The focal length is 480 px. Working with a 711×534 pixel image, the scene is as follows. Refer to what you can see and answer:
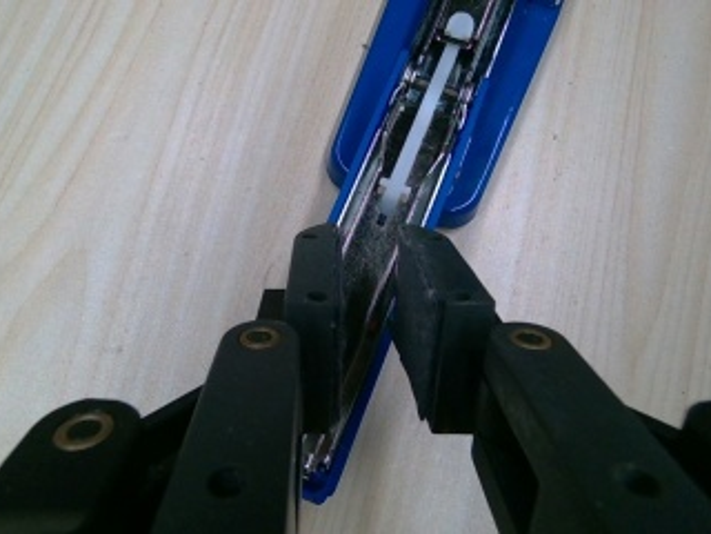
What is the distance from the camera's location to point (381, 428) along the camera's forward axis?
13.7 cm

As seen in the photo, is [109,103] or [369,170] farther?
[109,103]

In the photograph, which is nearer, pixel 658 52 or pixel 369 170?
pixel 369 170

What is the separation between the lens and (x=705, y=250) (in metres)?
0.156

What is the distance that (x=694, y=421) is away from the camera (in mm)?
64

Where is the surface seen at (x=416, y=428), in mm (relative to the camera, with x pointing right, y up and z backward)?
(17, -46, -137)

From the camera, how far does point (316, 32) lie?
6.69 inches

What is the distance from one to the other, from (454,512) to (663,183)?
12.4cm

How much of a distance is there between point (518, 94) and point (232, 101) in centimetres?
9.3

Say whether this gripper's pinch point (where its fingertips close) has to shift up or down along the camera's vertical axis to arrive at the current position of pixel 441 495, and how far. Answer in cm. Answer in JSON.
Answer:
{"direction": "down", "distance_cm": 6.1}

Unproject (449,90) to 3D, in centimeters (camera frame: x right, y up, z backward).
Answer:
(2.5, 4.8, -13.1)

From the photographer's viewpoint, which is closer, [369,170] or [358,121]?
[369,170]

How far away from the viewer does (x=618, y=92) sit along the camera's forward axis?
0.170m

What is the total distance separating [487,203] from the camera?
0.513 ft

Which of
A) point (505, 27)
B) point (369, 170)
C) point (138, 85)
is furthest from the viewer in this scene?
point (138, 85)

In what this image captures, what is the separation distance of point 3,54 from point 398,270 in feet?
0.537

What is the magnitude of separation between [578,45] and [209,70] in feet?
0.428

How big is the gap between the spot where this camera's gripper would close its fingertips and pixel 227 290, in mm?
55

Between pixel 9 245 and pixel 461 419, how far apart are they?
0.143m

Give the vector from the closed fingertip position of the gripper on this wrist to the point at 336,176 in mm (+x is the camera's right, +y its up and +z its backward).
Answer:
(-11, 30, -37)

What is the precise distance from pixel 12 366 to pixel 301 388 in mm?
112

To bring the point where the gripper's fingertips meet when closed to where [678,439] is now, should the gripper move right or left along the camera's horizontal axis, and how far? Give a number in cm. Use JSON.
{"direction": "right", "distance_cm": 3.7}

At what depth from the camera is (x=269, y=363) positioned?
0.227 ft

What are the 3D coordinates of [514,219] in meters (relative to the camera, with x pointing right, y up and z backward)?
(0.050, 0.015, -0.155)

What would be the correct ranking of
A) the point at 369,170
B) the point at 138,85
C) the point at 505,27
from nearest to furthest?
the point at 369,170 → the point at 505,27 → the point at 138,85

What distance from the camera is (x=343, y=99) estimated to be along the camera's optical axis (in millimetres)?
163

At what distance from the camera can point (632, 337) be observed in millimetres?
148
